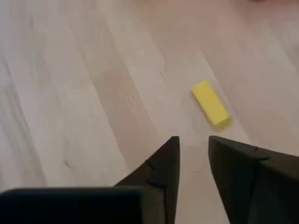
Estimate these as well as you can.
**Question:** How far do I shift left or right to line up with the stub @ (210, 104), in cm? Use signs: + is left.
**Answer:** -2.8

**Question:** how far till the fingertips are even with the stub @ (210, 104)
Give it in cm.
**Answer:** 12.6

